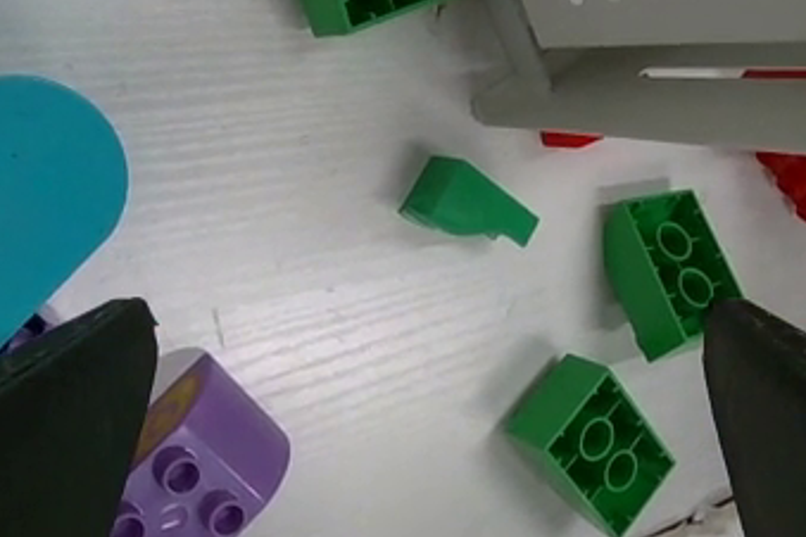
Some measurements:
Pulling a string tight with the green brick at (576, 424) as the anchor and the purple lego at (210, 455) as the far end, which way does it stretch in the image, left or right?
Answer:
Left
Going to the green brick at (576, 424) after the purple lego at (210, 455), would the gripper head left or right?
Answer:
Right
